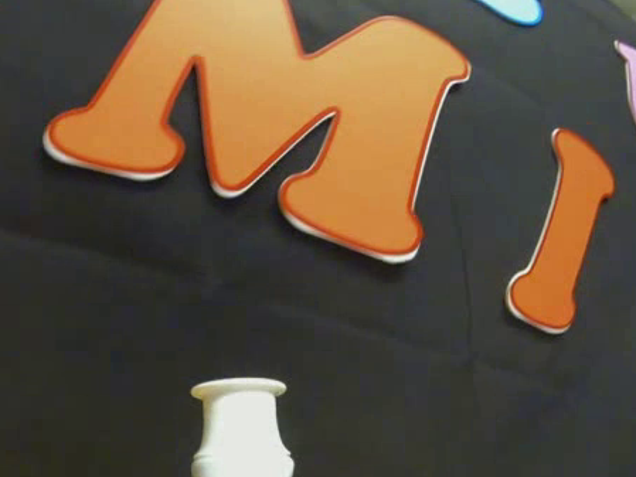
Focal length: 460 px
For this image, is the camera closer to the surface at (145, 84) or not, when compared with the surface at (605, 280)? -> Yes
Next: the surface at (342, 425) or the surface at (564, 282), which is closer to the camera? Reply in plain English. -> In the comparison between the surface at (342, 425) and the surface at (564, 282), the closer to the camera is the surface at (342, 425).
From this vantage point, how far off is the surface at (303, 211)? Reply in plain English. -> The camera is separated from the surface at (303, 211) by 0.427 m.
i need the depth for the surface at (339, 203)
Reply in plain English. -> Measured from the camera, the surface at (339, 203) is 0.442 m away.
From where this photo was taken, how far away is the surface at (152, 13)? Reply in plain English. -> The depth of the surface at (152, 13) is 0.375 m.
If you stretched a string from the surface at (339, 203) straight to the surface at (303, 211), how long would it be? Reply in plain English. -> The actual distance between the surface at (339, 203) and the surface at (303, 211) is close to 0.039 m.
